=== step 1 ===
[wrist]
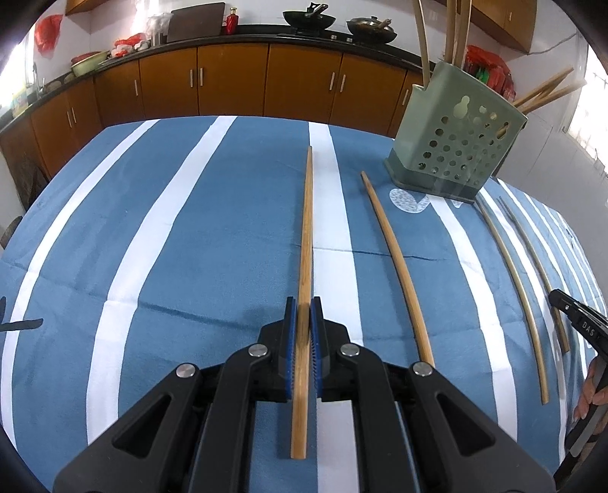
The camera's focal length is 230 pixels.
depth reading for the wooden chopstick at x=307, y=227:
16.5 cm
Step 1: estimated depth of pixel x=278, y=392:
6.1 cm
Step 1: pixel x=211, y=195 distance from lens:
17.9 cm
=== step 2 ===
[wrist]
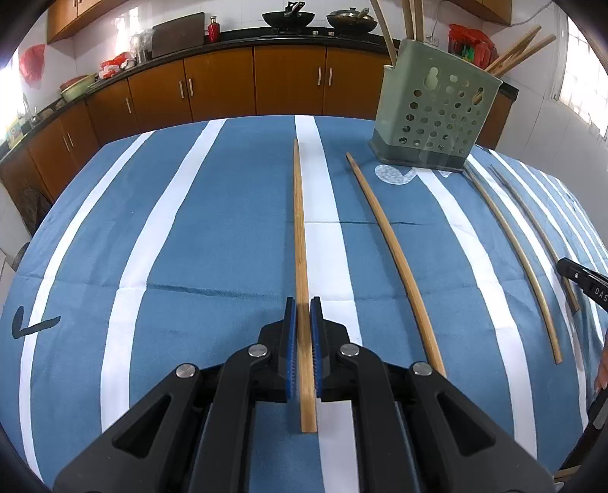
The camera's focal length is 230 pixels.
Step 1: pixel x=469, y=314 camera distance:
14.1 cm
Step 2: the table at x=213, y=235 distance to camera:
16.1 cm
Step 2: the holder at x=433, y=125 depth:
20.0 cm
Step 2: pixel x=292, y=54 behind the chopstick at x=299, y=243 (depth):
75.3 cm
